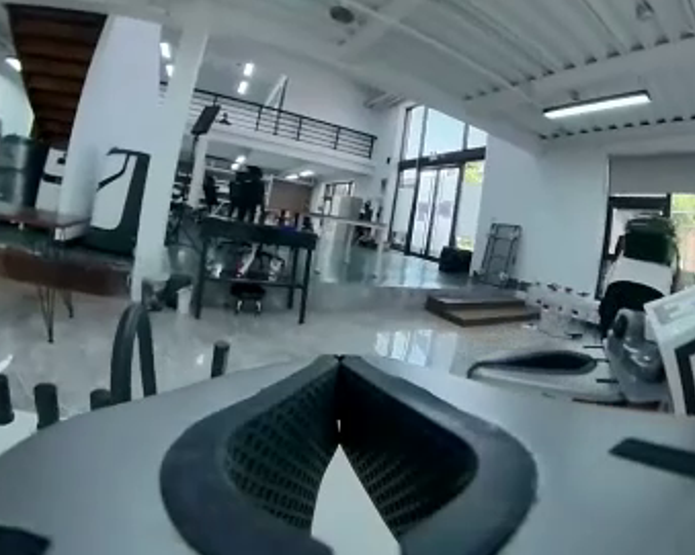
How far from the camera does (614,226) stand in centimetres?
388.2

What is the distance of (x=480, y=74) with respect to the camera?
2.96 metres

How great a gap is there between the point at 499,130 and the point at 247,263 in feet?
13.40

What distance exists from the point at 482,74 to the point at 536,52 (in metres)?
0.77

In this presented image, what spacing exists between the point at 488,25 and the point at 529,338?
3.44 metres

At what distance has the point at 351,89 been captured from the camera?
4.77 m

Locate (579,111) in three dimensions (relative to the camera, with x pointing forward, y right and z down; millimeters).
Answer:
(2650, 2603, -1701)

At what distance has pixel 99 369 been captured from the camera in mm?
1529

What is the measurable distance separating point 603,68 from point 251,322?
423.3 centimetres

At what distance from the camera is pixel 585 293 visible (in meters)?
4.17

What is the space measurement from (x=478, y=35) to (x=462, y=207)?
3314mm

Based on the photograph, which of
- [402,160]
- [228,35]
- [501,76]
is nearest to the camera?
[228,35]

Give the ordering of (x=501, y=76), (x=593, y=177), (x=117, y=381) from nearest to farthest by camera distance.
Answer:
1. (x=117, y=381)
2. (x=501, y=76)
3. (x=593, y=177)

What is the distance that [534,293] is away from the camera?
4709mm

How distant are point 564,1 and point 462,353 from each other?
3145mm

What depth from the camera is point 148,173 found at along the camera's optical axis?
7.811 feet

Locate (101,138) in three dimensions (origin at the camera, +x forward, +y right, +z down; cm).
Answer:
(256.3, -266.2, -137.1)

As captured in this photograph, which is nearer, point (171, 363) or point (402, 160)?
point (171, 363)

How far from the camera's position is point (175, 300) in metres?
2.63

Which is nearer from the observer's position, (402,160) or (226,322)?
(226,322)

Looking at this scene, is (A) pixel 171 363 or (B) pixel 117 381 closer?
(B) pixel 117 381

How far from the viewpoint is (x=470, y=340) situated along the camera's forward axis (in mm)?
3275

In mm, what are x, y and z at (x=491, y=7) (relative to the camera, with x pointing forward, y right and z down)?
(1803, 1222, -2143)
